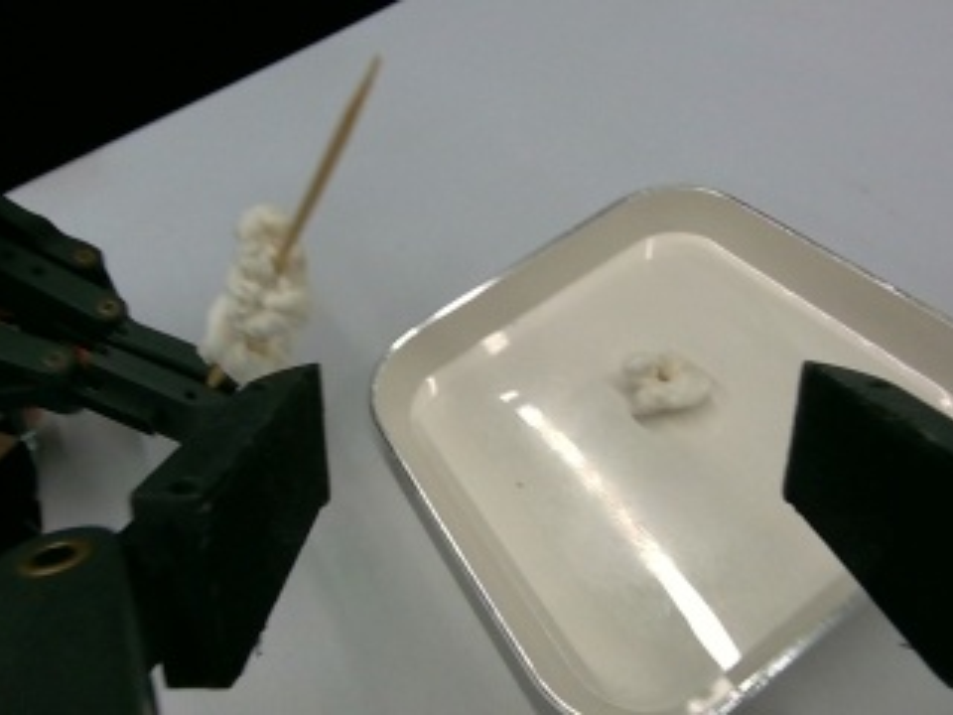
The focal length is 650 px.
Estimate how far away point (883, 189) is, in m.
0.24
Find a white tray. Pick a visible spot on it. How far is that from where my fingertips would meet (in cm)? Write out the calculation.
Where the fingertips would meet: at (550, 394), depth ≈ 11.2 cm
White tray: at (656, 579), depth ≈ 17.1 cm
Ahead = object depth - fingertip depth = 17.1 - 11.2 = 5.9 cm
Right of the fingertips ≈ 3.3 cm
Down from the fingertips ≈ 5.2 cm
Total distance = √(ahead² + right² + down²) = √(5.9² + 3.3² + 5.2²) = 8.5 cm
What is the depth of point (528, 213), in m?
0.29
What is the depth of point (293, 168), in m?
0.36
